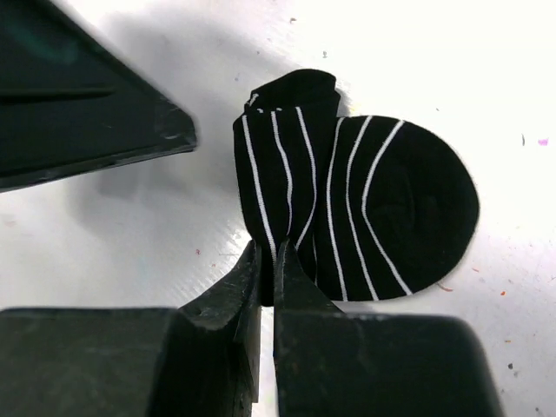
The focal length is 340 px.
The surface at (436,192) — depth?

14.0 centimetres.

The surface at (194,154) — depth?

18.2 centimetres.

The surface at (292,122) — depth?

14.3 centimetres.

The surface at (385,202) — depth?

14.4 centimetres.

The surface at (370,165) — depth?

14.6 centimetres.

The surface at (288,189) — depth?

14.1 centimetres.

